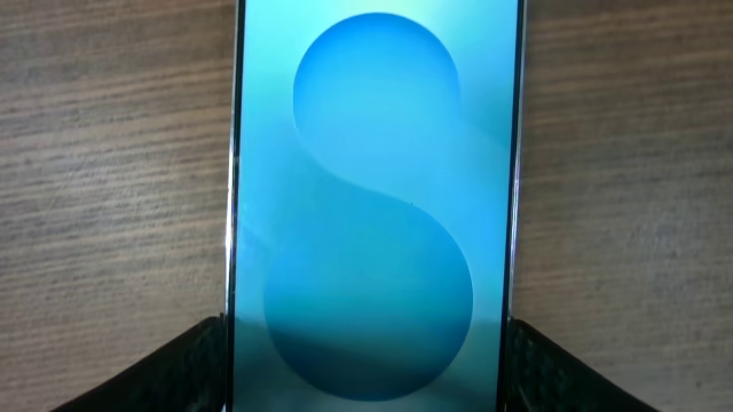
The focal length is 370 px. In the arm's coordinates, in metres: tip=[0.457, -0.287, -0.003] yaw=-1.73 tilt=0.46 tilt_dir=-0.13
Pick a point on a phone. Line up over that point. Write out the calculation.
Phone: pixel (375, 159)
Spot straight below the gripper: (363, 338)
Error right in the picture: about 0.002 m
Error up in the picture: about 0.045 m
Picture right, in the arm's axes = (cos(yaw), sin(yaw)) = (cos(-1.73), sin(-1.73)) = (-0.159, -0.987)
Picture up, in the arm's axes = (-sin(yaw), cos(yaw)) = (0.987, -0.159)
Move = error right * picture right + error up * picture up = 0.002 * (-0.159, -0.987) + 0.045 * (0.987, -0.159) = (0.044, -0.009) m
Target = tip + move = (0.457, -0.287) + (0.044, -0.009) = (0.501, -0.296) m
Length of the move = sqrt(0.044^2 + (-0.009)^2) = 0.045 m
Lined up already (within 0.02 m)? 0.045 >= 0.02, so no
